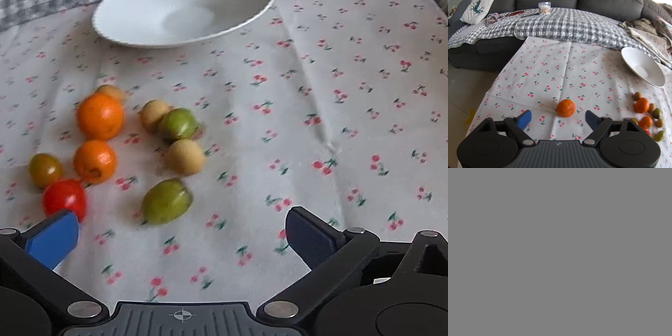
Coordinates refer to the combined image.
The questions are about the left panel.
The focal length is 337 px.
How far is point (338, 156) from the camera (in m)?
0.237
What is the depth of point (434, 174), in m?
0.202
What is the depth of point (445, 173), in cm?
19.9
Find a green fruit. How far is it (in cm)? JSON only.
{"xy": [166, 201], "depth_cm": 22.0}
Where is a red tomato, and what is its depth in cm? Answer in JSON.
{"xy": [63, 199], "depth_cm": 22.5}
